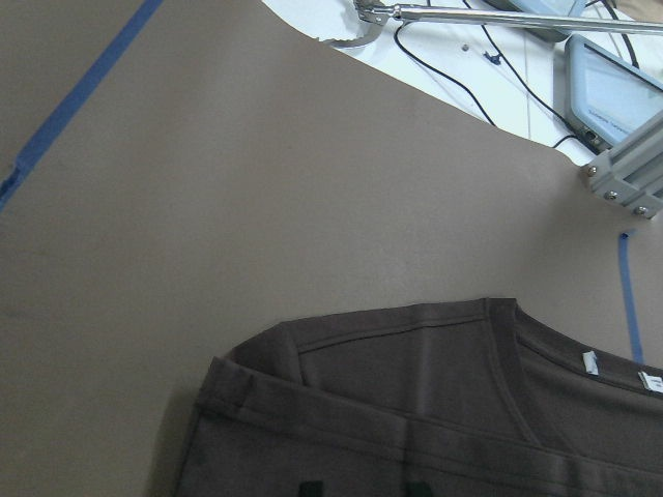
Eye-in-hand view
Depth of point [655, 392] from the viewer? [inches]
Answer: 13.0
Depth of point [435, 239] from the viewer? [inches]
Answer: 12.6
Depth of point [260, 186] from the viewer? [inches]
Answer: 11.3
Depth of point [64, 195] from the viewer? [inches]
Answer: 9.5
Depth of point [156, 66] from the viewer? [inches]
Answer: 11.9
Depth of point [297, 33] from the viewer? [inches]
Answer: 14.6
